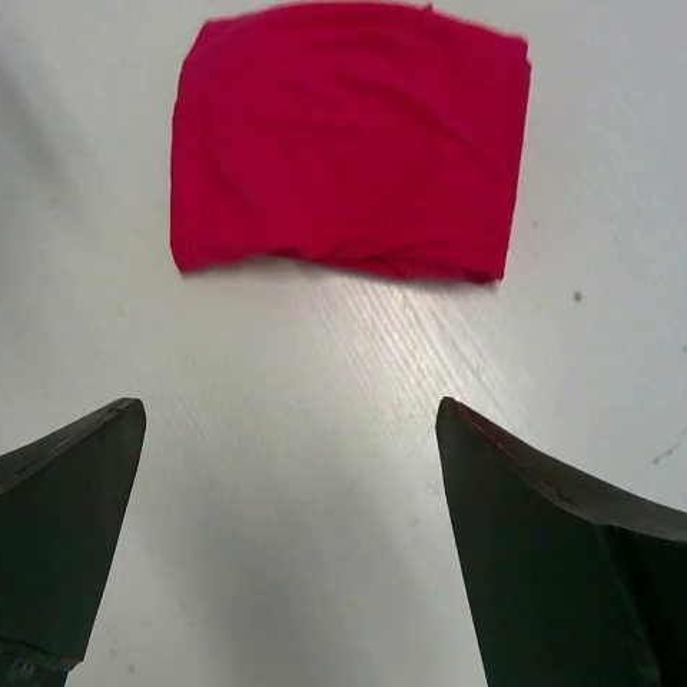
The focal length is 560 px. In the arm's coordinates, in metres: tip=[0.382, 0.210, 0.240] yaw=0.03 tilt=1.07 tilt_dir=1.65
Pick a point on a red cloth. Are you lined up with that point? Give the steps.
Red cloth: pixel (348, 135)
Going straight down, the gripper lands at: (332, 438)
Gap right in the picture ≈ 0.011 m
Gap up in the picture ≈ 0.192 m
Picture right, in the arm's axes = (cos(yaw), sin(yaw)) = (cos(0.03), sin(0.03)) = (1.000, 0.030)
Picture up, in the arm's axes = (-sin(yaw), cos(yaw)) = (-0.030, 1.000)
Move = gap right × picture right + gap up × picture up = 0.011 × (1.000, 0.030) + 0.192 × (-0.030, 1.000) = (0.005, 0.192) m
Goal = tip + move = (0.382, 0.210) + (0.005, 0.192) = (0.387, 0.402) m
Distance to move = √(0.005² + 0.192²) = 0.192 m
Lined up (within 0.02 m)? 0.192 ≥ 0.02, so no
